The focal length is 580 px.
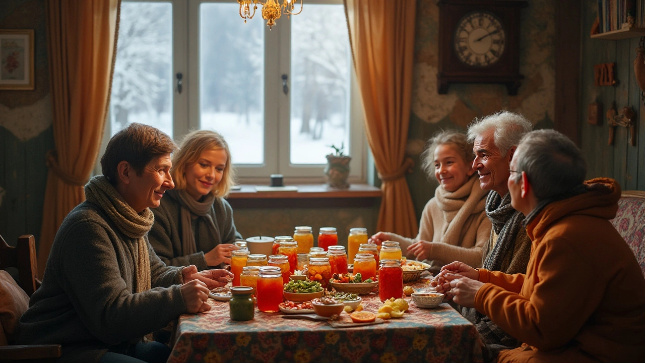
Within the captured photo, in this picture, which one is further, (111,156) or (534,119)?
(534,119)

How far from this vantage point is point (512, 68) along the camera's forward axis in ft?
12.9

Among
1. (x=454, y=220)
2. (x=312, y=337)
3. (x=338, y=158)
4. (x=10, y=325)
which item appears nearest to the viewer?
(x=312, y=337)

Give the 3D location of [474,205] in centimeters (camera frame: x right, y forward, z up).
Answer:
(74, 281, -12)

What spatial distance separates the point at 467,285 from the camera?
72.6 inches

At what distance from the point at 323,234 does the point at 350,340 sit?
97 centimetres

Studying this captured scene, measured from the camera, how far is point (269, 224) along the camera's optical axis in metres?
3.98

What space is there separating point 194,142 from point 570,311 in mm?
1932

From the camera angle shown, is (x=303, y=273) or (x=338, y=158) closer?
(x=303, y=273)

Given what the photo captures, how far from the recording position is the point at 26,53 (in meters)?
3.70

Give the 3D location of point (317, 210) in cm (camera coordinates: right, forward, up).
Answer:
(-3, 401, -20)

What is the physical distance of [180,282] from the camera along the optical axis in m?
2.22

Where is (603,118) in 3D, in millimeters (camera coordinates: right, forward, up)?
(1750, 3607, 390)

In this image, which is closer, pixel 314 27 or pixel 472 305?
pixel 472 305

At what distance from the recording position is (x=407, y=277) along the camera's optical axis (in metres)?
2.25

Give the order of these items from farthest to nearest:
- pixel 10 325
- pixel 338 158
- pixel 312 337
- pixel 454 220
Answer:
pixel 338 158 > pixel 454 220 > pixel 10 325 > pixel 312 337

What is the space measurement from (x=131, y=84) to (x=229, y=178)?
4.83 ft

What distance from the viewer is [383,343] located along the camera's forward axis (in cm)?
168

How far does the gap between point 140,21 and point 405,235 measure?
7.63 ft

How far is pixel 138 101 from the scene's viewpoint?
13.2ft

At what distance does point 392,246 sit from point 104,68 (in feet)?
8.03

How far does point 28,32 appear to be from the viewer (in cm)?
369

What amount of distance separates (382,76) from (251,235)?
139 centimetres
